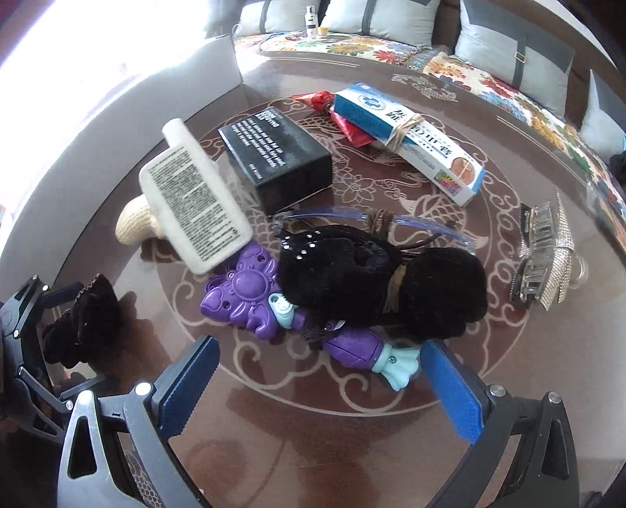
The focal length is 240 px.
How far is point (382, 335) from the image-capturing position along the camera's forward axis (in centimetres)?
13.4

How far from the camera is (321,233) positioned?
4.37 inches

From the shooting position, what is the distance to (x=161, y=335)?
5.55 inches

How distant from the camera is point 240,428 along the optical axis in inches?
4.52

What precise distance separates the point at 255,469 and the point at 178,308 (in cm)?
11.9

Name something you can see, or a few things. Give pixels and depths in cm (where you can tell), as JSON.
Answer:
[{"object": "purple toy", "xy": [250, 300], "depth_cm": 12.7}, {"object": "blue-and-white carton", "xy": [406, 132], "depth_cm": 15.7}, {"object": "white bottle", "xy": [193, 203], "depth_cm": 13.0}, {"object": "rhinestone hair clip", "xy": [544, 254]}, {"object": "black box", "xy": [274, 156], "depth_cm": 15.3}]

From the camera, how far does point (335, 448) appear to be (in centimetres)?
10.8

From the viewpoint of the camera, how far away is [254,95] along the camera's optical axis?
0.901ft

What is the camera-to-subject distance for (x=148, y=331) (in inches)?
5.60

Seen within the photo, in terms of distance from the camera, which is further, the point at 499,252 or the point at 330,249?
the point at 499,252

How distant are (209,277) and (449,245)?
0.561 ft

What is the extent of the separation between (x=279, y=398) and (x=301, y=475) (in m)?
0.052

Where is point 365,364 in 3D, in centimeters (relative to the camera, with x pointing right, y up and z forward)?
(2.5, -4.9, 11.3)

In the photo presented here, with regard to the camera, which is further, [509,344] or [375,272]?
[509,344]

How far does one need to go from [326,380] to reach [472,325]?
10.0 cm

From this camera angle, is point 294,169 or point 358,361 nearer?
point 358,361

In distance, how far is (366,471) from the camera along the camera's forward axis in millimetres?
100

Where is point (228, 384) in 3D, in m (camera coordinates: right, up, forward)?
(-0.053, -0.070, 0.127)
